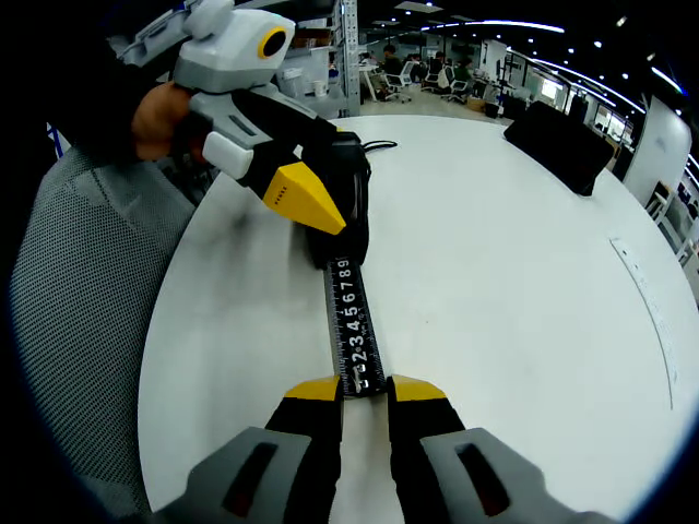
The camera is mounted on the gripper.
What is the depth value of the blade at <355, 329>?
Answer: 0.130 meters
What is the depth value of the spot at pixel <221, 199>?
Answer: 0.262 meters
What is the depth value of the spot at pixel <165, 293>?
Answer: 0.170 meters
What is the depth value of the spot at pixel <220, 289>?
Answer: 0.171 meters
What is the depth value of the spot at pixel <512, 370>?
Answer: 0.118 meters
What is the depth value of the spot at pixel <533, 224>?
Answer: 0.204 meters
